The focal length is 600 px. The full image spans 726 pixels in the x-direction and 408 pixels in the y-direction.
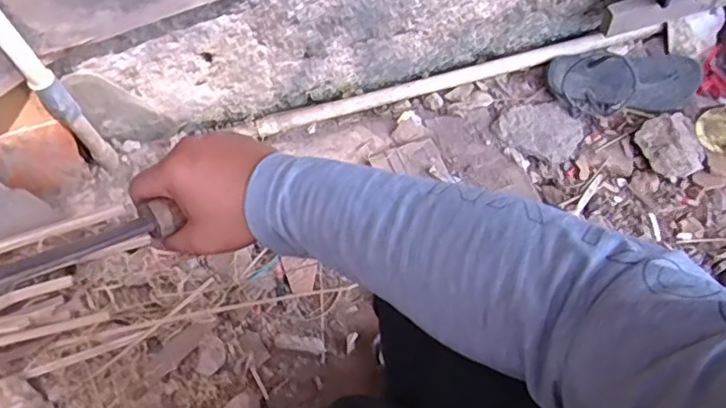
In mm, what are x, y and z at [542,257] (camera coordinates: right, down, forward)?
(105, 32, 348)

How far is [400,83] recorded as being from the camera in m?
0.995

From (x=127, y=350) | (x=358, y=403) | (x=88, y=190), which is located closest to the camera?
(x=358, y=403)

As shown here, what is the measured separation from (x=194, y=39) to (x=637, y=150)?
69.4cm

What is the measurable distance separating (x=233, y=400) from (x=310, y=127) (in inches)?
17.24

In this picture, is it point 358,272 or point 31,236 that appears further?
point 31,236

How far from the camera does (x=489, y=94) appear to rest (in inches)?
38.45

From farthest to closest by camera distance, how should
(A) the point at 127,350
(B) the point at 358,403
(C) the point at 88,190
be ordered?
(C) the point at 88,190
(A) the point at 127,350
(B) the point at 358,403

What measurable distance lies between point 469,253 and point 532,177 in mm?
620

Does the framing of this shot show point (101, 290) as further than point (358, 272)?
Yes

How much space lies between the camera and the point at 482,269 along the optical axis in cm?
35.6

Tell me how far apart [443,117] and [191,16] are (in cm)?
40.7

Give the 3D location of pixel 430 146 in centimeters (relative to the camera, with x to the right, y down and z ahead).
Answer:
(10.8, -9.0, 95.1)

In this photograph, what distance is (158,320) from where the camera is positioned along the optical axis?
0.826 m

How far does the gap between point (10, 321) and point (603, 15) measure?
3.190ft

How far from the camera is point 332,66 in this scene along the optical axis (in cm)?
92.8

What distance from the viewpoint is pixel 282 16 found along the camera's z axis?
82.4cm

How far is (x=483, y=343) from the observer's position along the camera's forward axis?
0.370 metres

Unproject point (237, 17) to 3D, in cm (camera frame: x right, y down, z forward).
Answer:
(-16.7, -24.7, 80.8)

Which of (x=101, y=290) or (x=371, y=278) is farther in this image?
(x=101, y=290)

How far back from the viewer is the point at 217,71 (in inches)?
34.71

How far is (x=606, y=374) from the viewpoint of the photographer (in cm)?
30.6

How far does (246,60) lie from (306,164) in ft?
1.644
